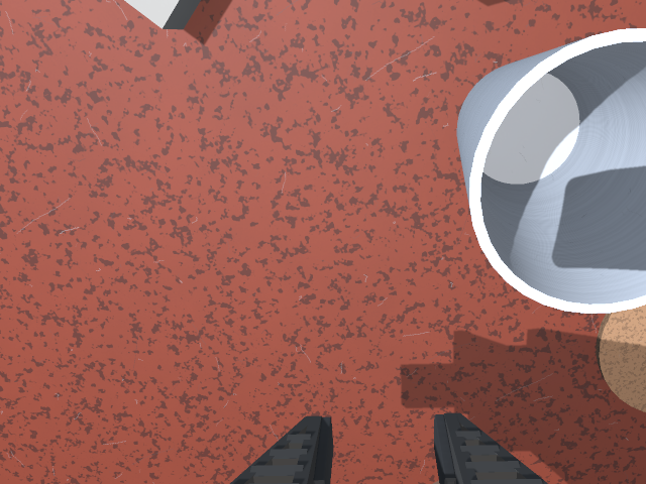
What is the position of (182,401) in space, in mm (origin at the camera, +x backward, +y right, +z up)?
(-286, -72, -83)

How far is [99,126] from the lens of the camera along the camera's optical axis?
0.777 ft

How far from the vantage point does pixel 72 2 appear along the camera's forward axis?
22.0cm

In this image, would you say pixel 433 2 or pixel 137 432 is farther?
pixel 137 432

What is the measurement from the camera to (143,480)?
307 millimetres

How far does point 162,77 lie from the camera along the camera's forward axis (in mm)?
227

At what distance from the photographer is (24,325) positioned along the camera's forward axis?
27.6 cm

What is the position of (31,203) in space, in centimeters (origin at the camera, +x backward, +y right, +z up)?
(-25.2, -13.0, 1.7)

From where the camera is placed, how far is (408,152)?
0.755ft

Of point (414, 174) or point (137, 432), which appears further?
point (137, 432)

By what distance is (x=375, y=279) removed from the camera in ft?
0.829

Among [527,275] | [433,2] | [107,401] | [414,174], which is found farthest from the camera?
[107,401]

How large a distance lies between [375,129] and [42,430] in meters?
0.237

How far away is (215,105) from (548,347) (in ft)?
0.634

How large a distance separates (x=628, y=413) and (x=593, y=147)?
151 mm

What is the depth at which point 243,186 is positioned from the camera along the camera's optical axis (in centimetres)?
24.1

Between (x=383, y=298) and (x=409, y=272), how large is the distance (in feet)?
0.060
